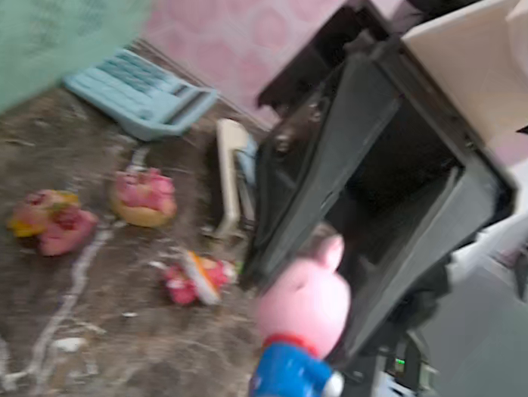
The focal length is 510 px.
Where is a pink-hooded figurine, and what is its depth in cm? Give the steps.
Pixel: (302, 310)
Opposite edges: (256, 324), (341, 332)
Size in pixels = sqrt((341 - 256)^2 + (332 - 324)^2) = 85 px
Actual size: about 2.4 cm
Distance from the camera = focal length * actual size / size in pixels = 510 * 2.4 / 85 = 14.4 cm
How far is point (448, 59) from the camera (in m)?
0.185
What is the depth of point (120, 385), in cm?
40.7
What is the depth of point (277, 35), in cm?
75.3
